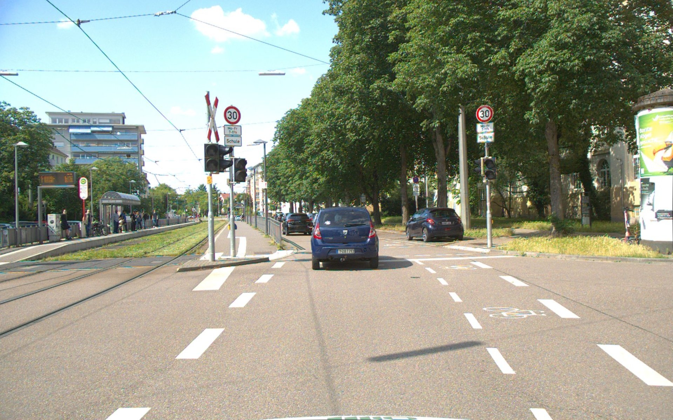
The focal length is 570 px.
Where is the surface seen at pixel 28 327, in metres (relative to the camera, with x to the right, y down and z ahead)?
(-4.22, 1.56, 7.62)

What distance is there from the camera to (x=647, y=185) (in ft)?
52.0

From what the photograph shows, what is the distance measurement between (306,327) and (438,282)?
468 cm

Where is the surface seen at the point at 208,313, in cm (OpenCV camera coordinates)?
(-199, 152, 844)

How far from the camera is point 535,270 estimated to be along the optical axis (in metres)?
13.1

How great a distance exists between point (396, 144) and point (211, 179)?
23.1 m

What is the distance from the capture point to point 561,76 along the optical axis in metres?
18.1

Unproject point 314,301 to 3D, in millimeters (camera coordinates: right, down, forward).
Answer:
(-456, 1502, 9343)

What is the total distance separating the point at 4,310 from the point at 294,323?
5050 mm

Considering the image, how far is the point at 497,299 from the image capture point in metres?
9.54

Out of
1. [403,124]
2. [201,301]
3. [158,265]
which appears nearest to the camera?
[201,301]

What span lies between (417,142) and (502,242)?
17.7 metres

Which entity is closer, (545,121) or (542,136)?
(545,121)

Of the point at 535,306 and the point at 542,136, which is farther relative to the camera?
the point at 542,136

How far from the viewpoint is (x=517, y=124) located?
77.6ft

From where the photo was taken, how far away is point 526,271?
13095 millimetres

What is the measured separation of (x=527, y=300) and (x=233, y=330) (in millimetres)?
4918

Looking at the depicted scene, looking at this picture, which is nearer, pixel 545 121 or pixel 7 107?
pixel 545 121

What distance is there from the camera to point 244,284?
11.6 m

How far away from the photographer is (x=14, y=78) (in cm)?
2572

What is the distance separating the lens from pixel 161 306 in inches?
364

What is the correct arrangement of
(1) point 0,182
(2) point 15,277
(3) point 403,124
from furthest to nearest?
(1) point 0,182
(3) point 403,124
(2) point 15,277

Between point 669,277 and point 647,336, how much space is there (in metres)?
5.52
